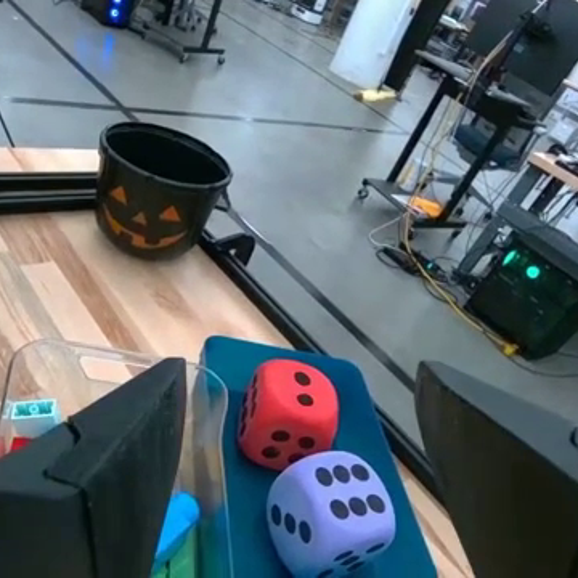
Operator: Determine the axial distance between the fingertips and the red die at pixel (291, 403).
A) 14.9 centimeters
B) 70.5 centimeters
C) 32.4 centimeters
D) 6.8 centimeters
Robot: C
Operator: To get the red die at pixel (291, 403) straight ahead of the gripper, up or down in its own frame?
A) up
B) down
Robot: B
